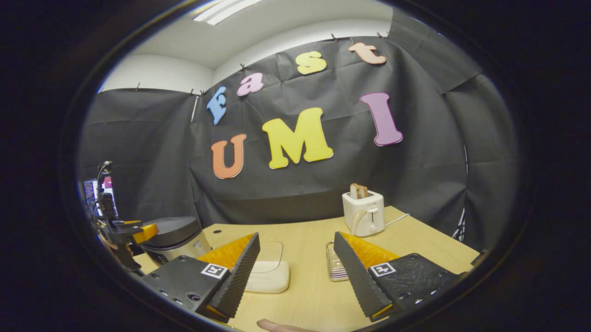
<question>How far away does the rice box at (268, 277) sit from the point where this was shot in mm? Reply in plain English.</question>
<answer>309mm, roughly.</answer>
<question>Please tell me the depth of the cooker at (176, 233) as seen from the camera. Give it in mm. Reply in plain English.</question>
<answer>The cooker at (176, 233) sits about 294mm away.</answer>
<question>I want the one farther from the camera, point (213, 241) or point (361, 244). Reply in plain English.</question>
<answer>Point (213, 241) sits farther back.</answer>
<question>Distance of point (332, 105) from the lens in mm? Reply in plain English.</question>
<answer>Point (332, 105) sits about 676mm away.</answer>
